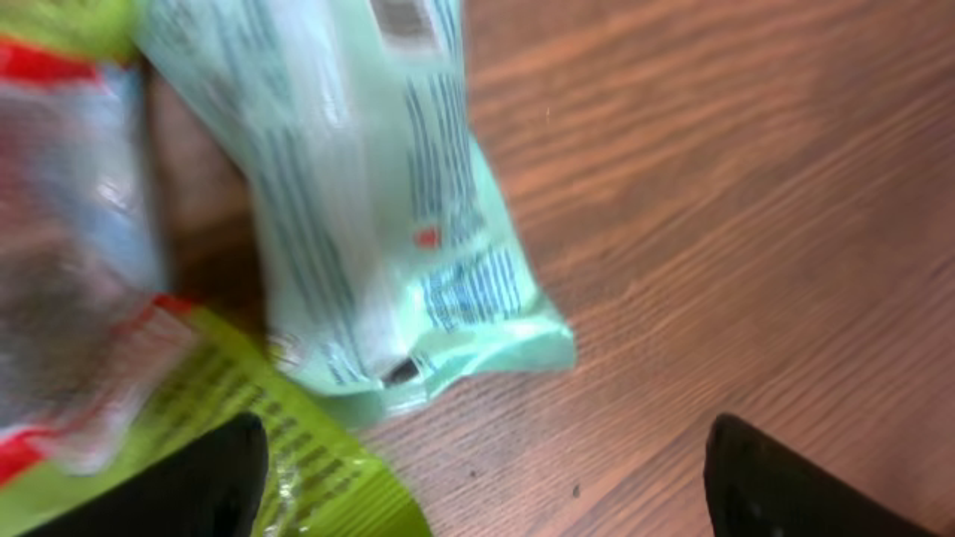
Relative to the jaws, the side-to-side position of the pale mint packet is 3.1 cm left.
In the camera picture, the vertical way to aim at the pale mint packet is up.
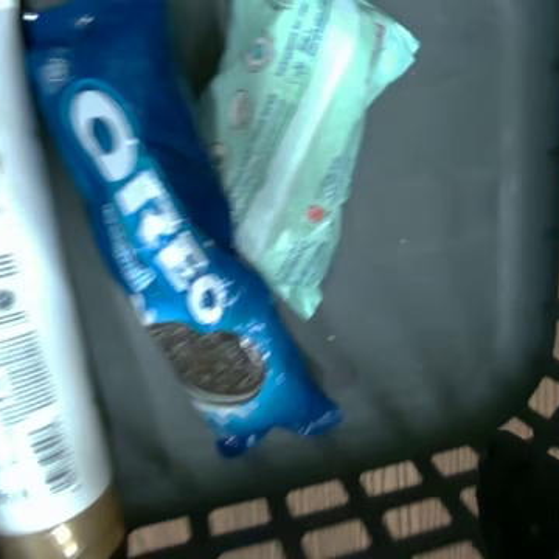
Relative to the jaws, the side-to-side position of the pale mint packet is 3.1 cm right.
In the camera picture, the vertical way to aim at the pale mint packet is up.
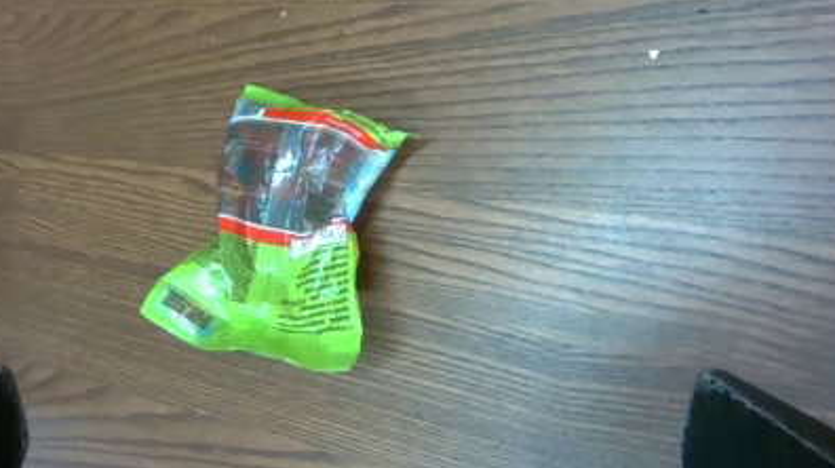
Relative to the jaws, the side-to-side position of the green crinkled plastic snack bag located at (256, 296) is 5.7 cm left.
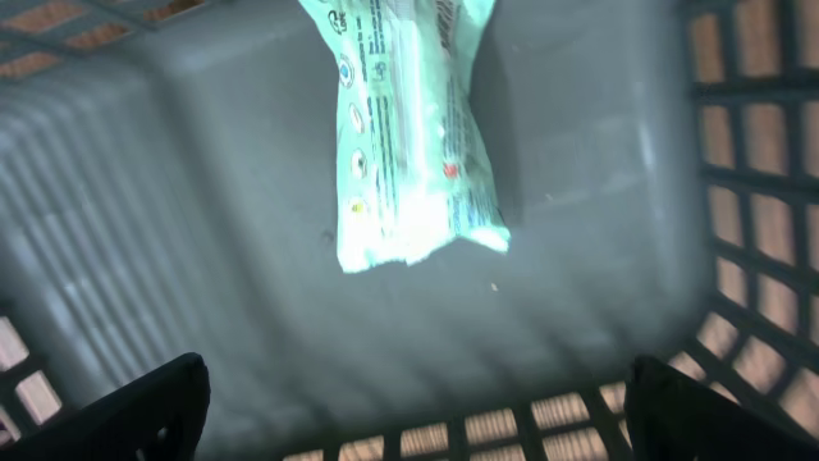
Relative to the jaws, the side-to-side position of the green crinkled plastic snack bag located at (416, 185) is 0.3 cm right.
